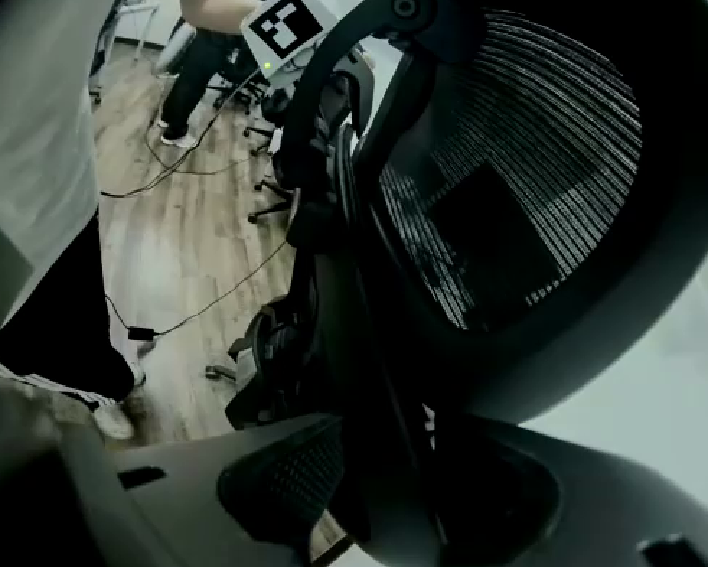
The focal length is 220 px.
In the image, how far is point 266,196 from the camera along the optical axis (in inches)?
62.83

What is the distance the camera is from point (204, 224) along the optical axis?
116.5 cm

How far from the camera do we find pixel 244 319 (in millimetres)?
1044

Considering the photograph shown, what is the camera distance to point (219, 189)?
4.466ft

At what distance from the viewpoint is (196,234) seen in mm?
1109

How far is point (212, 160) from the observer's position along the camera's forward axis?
56.93 inches

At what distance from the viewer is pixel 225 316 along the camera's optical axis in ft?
3.270

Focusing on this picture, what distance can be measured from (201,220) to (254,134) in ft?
4.454

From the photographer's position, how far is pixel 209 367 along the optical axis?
819 mm

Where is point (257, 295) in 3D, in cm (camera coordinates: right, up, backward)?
(-52.8, -5.5, -116.0)

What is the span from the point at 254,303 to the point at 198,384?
0.485 meters

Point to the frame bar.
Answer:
[366, 378]

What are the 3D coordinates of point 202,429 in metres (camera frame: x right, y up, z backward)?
(-0.615, -0.542, -0.667)

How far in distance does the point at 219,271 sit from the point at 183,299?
0.793 ft

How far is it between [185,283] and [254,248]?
460mm
